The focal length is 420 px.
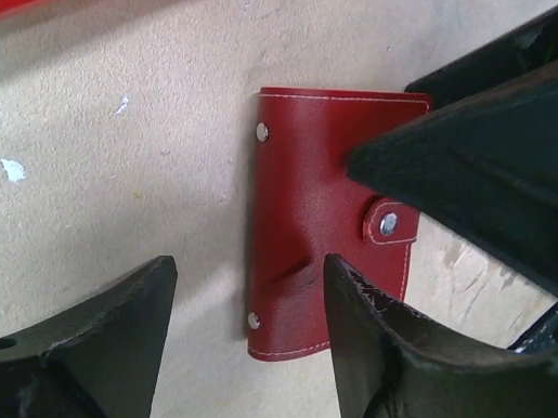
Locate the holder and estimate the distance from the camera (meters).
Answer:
(322, 244), 0.160 meters

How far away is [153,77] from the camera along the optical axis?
0.134m

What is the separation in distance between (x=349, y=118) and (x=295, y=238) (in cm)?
4.8

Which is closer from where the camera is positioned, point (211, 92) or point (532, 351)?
point (211, 92)

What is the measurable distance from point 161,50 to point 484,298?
0.797 ft

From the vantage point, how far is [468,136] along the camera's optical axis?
11.6cm

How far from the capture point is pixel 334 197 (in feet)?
0.514

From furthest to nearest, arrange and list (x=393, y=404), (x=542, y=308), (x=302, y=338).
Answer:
(x=542, y=308), (x=302, y=338), (x=393, y=404)

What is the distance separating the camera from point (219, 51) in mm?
144

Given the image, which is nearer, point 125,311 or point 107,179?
point 125,311

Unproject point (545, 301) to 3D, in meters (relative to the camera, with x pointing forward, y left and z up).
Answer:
(0.317, -0.198, -0.069)

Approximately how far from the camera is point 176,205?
0.149 meters

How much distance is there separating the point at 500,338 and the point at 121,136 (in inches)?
11.09

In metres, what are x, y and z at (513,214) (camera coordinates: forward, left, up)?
(0.120, -0.066, -0.002)

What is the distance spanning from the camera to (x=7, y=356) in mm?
61

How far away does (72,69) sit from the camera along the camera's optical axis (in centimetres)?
12.2

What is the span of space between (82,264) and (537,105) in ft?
0.457

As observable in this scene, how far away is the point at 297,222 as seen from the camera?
0.153 metres
